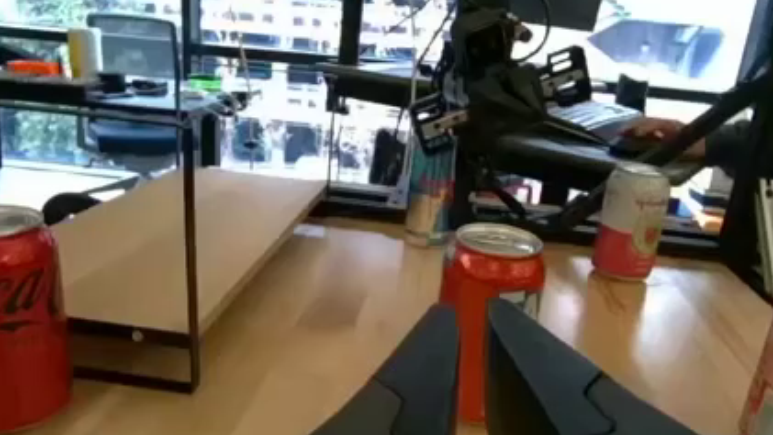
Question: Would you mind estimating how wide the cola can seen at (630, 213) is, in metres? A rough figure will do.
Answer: 0.06

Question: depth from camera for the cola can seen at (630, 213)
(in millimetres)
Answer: 621

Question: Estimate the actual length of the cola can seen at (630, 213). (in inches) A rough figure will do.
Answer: 5

